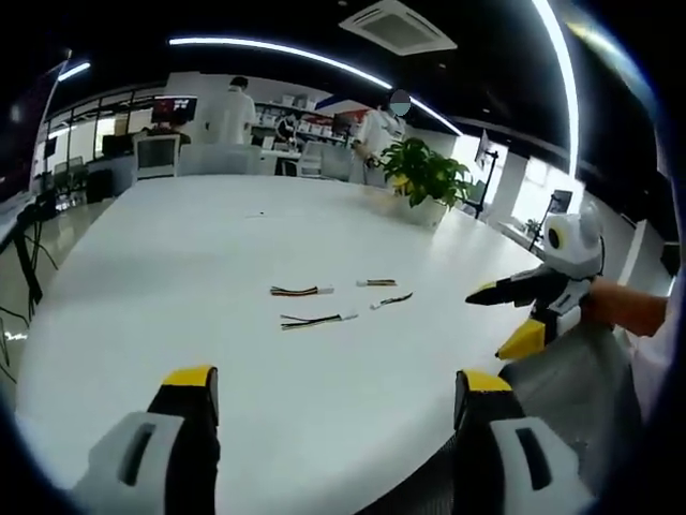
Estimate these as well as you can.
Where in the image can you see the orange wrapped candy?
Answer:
orange wrapped candy not visible
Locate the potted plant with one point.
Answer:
column 426, row 176
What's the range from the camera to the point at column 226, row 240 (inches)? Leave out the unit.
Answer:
15.5
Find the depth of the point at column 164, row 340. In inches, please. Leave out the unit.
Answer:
7.0
